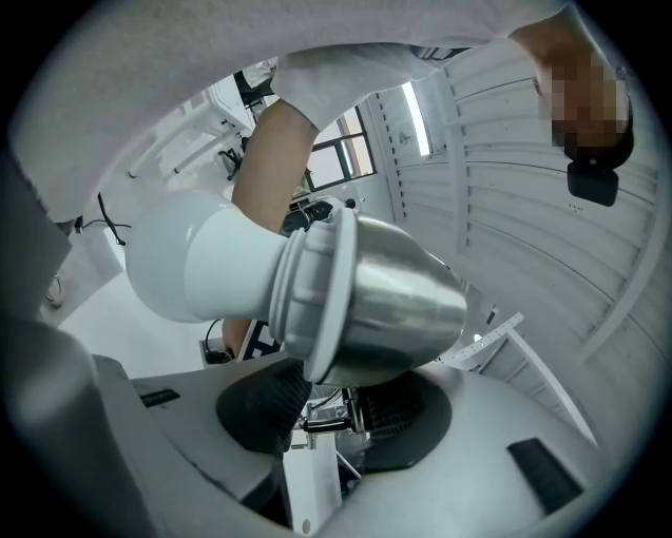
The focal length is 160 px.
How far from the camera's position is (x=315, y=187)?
10.752 ft

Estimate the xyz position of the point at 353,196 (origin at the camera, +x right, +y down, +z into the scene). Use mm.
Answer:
(334, -1347, 2800)

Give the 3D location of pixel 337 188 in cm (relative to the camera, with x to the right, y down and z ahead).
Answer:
(2.0, -147.8, 272.6)

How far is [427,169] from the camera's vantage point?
79.75 inches

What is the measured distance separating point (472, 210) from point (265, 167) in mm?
2337

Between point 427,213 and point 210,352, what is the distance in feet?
10.260

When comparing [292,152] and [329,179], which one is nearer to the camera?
[292,152]

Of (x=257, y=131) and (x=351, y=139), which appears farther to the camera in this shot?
(x=351, y=139)

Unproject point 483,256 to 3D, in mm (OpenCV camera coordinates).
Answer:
(1860, -153, 1579)

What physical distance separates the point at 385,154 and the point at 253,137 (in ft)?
11.844

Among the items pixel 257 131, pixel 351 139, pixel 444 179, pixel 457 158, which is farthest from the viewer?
pixel 351 139

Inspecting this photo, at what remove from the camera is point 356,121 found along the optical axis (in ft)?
8.565

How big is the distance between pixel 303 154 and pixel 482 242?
2.315m

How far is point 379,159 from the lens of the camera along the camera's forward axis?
2.965m

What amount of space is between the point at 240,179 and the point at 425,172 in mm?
2879

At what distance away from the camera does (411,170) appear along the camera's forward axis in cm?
242.9

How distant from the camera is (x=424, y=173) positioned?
2.140 metres

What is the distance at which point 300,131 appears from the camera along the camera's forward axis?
0.447ft

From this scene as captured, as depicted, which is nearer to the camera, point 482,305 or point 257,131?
point 257,131

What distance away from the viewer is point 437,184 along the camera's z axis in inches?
77.71

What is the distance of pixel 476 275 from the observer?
153.7 cm

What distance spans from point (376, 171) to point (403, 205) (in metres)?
0.965

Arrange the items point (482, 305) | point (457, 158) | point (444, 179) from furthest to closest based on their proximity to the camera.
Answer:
point (482, 305) → point (444, 179) → point (457, 158)
